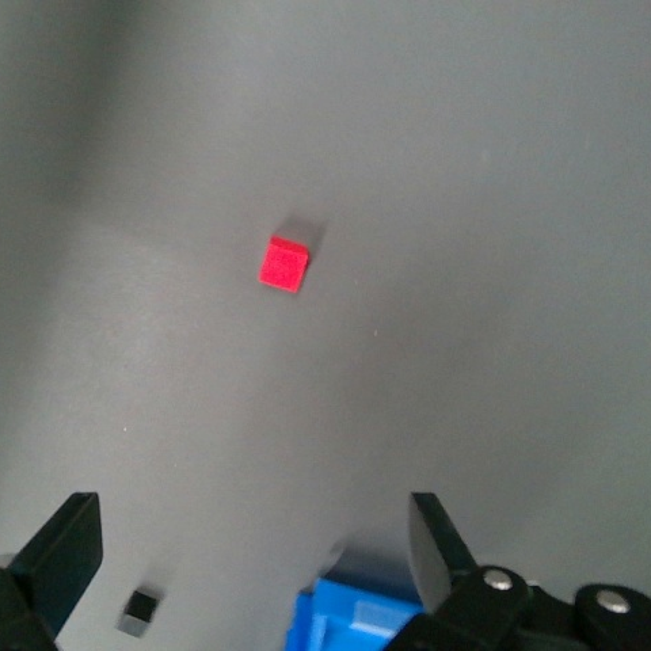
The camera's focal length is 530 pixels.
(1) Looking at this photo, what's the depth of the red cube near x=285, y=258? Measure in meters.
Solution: 0.473 meters
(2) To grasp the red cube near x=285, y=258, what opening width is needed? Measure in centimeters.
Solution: 3.8 centimeters
